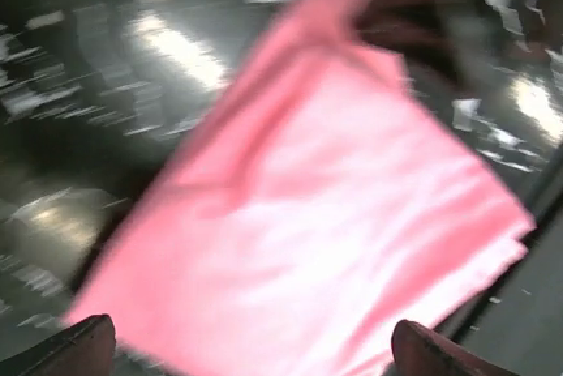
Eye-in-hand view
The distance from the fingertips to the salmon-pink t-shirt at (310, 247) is 122 mm.
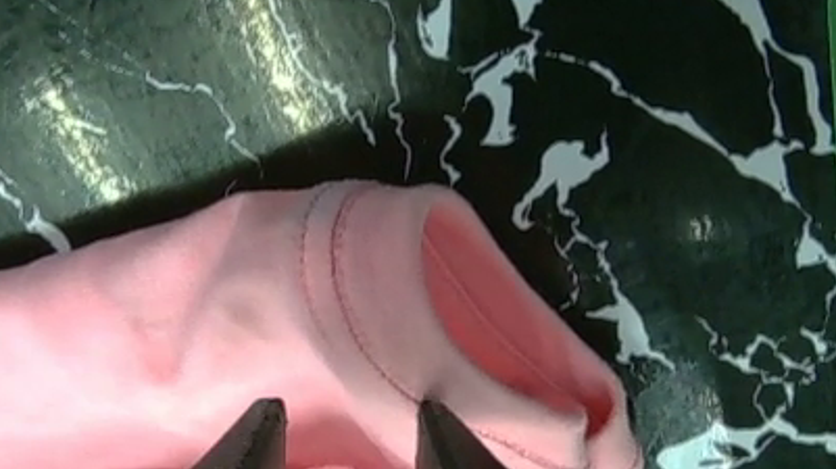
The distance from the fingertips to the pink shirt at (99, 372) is 69 mm.
